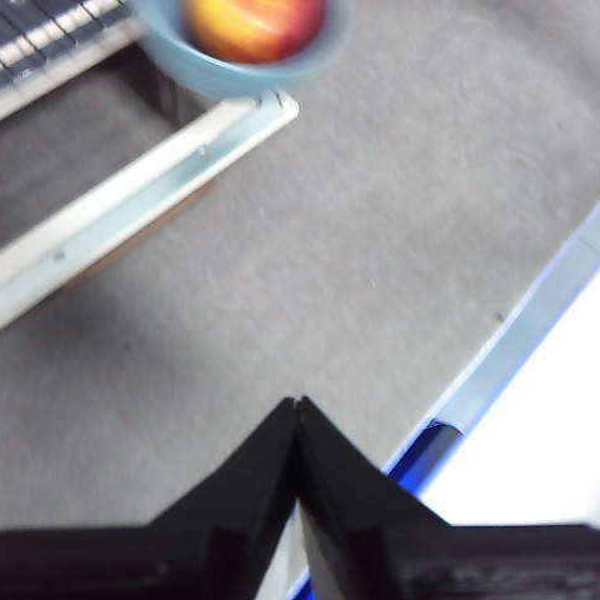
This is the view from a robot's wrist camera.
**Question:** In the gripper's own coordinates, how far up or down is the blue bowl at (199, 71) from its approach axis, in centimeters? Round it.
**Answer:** up by 8 cm

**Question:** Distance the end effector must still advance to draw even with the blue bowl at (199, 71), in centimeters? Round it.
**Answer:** 24 cm

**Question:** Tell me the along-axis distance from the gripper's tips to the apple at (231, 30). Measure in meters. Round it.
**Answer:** 0.26 m

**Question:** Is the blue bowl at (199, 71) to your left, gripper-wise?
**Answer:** yes

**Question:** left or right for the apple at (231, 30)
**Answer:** left

